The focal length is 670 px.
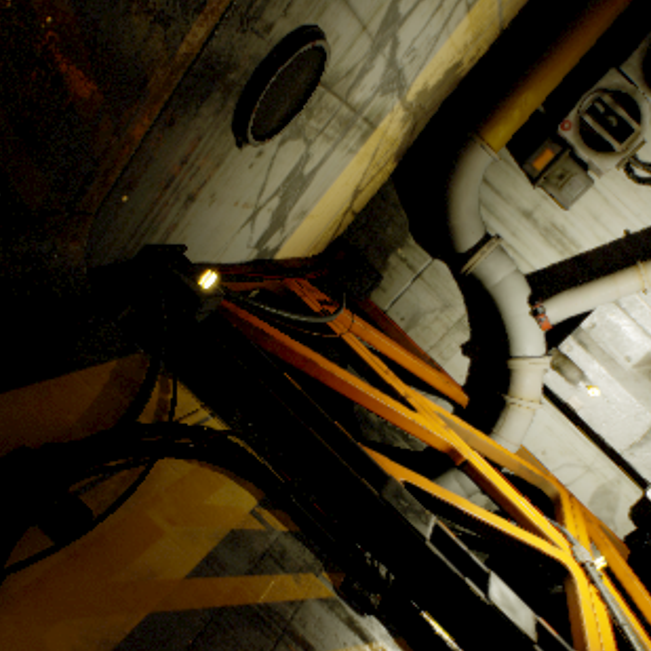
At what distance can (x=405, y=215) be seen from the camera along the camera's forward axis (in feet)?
30.9

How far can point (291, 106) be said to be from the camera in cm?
492

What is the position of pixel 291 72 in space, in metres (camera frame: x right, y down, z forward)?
(-0.22, -1.53, 4.55)

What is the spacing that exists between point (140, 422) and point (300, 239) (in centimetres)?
505

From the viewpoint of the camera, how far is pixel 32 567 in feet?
7.20

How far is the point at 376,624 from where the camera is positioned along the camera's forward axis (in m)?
3.31

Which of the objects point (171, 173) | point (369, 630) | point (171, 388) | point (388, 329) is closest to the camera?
point (369, 630)

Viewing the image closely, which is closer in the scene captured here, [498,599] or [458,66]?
[498,599]

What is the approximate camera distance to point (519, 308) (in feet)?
27.8

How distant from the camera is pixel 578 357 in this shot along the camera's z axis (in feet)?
28.2

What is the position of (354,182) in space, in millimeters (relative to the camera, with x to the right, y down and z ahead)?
(327, -1569, 8135)

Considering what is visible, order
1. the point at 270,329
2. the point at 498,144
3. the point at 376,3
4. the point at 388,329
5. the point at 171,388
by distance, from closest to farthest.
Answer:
1. the point at 171,388
2. the point at 376,3
3. the point at 270,329
4. the point at 498,144
5. the point at 388,329

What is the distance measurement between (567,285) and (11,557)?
26.5ft

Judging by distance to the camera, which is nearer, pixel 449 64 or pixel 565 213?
pixel 449 64

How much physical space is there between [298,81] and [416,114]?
370 cm

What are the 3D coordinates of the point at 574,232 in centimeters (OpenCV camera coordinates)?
(314, -110, 890)

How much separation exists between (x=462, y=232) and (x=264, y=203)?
3317 mm

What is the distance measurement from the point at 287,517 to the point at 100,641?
154cm

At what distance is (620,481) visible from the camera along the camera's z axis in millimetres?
9010

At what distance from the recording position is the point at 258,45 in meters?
4.10

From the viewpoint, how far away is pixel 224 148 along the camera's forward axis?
469cm

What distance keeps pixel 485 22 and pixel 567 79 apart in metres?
1.68
